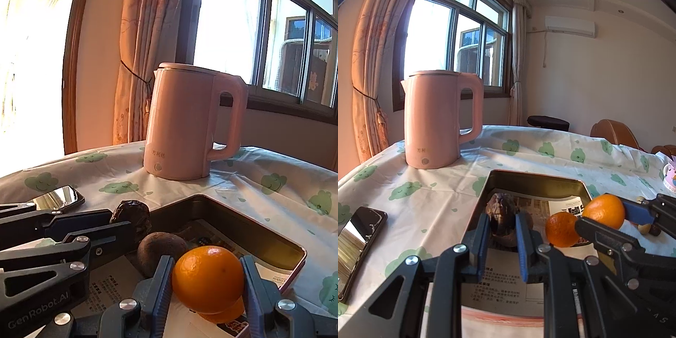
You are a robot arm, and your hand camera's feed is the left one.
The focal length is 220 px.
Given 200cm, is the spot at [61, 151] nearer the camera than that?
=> Yes.
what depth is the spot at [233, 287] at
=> Roughly 8.6cm.
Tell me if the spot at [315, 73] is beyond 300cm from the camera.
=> No.
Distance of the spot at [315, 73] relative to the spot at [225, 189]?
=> Roughly 191.4cm.
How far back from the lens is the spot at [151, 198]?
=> Roughly 35.0cm.
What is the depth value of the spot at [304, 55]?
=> Roughly 143.4cm.
